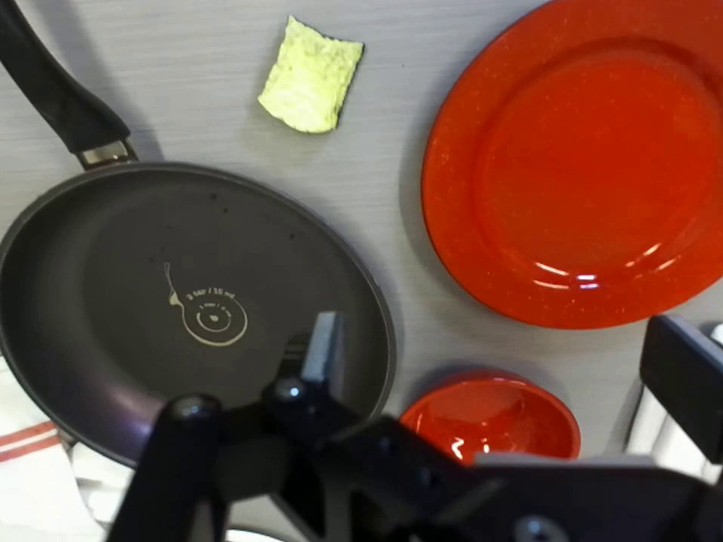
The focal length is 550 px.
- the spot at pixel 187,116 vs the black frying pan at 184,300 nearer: spot at pixel 187,116
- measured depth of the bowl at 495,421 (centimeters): 53.2
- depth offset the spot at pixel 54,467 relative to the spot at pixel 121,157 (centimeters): 17.0
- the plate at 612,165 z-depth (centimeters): 39.8
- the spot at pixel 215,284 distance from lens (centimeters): 47.4
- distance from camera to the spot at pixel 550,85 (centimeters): 37.4
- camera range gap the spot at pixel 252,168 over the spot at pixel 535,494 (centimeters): 34.0
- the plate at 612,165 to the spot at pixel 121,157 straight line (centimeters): 34.6
